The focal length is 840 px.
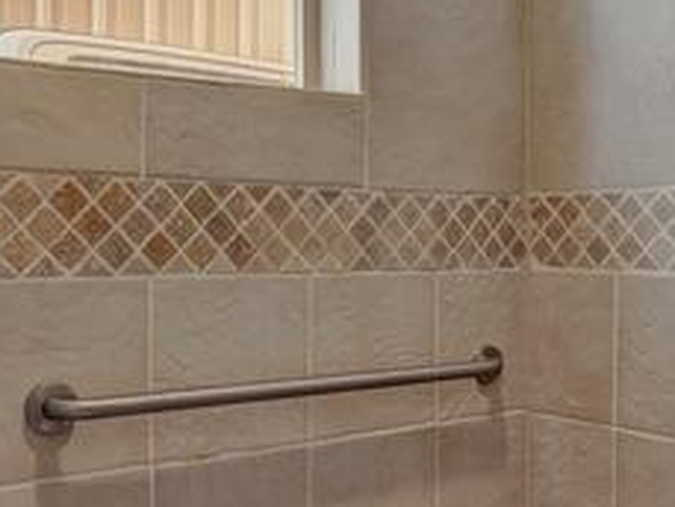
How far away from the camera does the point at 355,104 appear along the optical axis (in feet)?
4.29

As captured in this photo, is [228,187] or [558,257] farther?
[558,257]

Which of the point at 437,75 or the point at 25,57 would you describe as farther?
the point at 437,75

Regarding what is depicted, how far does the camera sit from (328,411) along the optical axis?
1.29m

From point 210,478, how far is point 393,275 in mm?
424

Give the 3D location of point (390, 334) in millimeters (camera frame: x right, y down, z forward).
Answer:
(85, 130, 1349)

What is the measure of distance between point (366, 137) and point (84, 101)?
1.46 ft

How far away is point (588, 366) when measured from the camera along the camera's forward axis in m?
1.41

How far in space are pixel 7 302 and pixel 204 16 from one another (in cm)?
57

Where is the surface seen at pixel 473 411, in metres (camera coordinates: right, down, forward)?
(0.23, 0.27, 1.45)

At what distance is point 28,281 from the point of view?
105 centimetres

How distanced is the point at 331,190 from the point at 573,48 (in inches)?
19.9

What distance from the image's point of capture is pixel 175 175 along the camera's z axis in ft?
3.77

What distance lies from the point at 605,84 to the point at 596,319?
390 mm

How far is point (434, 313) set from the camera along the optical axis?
1.40m

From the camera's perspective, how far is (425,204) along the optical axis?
1390 millimetres

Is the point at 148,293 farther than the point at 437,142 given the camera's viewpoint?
No

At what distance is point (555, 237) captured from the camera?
1463 millimetres

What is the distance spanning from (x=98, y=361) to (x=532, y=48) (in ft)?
3.05

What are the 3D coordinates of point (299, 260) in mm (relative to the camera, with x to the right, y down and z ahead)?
(-58, 11, 1254)

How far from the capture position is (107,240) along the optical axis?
3.61ft
